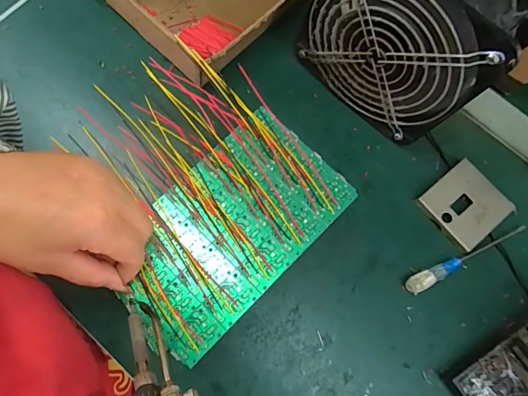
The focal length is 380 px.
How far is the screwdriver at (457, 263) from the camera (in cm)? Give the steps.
Opposite edges: (404, 289), (525, 228)
Actual size across the line of sight ≈ 12.1 cm
Size in the image = √((525 − 404)² + (289 − 228)²) = 136 px
Depth = focal length × actual size / size in the image = 380 × 12.1 / 136 = 33.8 cm
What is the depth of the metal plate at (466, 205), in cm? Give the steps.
Opposite edges: (439, 178), (491, 232)
Actual size across the line of sight ≈ 7.0 cm
Size in the image = √((491 − 439)² + (232 − 178)²) = 75 px
Depth = focal length × actual size / size in the image = 380 × 7.0 / 75 = 35.5 cm
